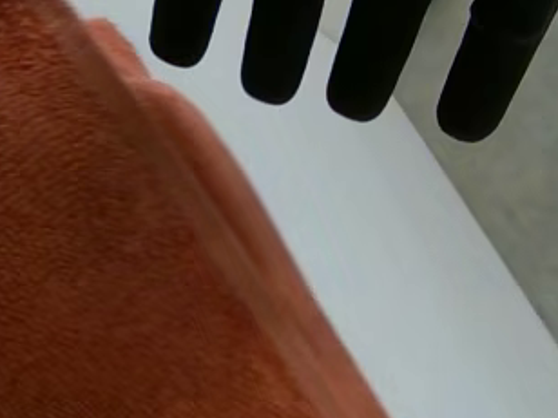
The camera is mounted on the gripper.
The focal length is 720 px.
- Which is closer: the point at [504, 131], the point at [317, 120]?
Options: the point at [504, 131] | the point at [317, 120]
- the point at [317, 120]
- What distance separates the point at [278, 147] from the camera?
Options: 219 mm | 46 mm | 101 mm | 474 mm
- 474 mm
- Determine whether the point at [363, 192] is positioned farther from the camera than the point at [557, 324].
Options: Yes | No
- No
